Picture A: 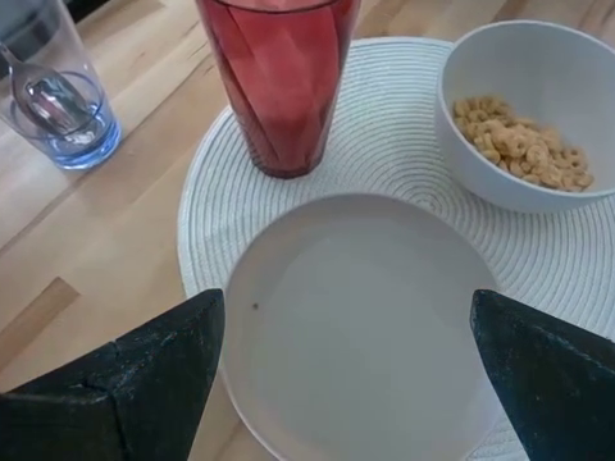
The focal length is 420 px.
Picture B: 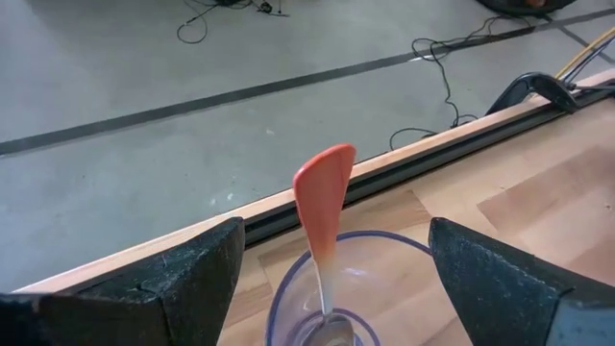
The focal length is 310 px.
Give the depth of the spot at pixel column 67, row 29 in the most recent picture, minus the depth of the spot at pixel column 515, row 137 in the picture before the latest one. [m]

1.489 meters.

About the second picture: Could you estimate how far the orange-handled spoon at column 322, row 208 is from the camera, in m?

0.103 meters.

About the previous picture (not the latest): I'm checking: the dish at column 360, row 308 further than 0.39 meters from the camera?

No.

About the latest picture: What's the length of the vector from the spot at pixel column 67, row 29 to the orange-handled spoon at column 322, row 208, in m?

2.341 meters.

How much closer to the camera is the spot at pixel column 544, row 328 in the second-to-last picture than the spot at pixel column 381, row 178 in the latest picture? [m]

0.244 meters.

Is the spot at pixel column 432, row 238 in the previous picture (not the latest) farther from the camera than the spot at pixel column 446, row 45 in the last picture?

No.

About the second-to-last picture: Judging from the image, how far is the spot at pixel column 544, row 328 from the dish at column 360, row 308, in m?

0.206 meters.

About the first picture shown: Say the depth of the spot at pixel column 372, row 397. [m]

0.259 meters.

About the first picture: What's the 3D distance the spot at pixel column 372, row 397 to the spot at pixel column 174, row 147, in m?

0.243 meters.

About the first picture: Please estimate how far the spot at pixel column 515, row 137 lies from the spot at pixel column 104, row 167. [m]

0.311 meters.

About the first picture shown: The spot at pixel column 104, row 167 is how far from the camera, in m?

0.333 meters.

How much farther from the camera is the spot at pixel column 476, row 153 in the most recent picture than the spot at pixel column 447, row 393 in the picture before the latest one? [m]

0.109 meters.

